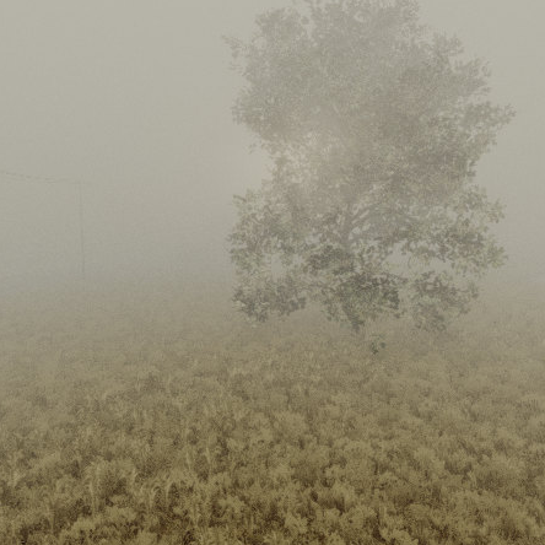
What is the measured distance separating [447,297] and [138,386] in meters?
12.4

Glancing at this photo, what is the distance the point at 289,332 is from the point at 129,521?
43.8 ft

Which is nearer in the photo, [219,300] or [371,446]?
[371,446]

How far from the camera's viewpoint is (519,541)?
672 centimetres

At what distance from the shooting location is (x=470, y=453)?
381 inches

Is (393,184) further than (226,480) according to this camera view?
Yes

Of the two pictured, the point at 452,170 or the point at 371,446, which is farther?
the point at 452,170

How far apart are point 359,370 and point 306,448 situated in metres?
4.72

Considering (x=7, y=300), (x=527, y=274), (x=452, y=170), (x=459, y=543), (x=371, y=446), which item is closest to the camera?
(x=459, y=543)

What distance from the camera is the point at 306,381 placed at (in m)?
13.2

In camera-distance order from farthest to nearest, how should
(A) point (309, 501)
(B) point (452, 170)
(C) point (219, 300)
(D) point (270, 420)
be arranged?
1. (C) point (219, 300)
2. (B) point (452, 170)
3. (D) point (270, 420)
4. (A) point (309, 501)

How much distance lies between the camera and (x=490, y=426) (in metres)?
10.4

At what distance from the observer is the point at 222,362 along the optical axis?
14.7 m

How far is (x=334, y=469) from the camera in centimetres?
847

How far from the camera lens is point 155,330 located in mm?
20966

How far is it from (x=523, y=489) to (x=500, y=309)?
1725 centimetres

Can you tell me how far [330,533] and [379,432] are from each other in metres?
3.32

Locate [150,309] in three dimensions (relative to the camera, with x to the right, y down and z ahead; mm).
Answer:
(-8496, 2502, 26939)

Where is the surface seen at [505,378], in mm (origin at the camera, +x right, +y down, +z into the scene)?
(7691, 3466, 13849)
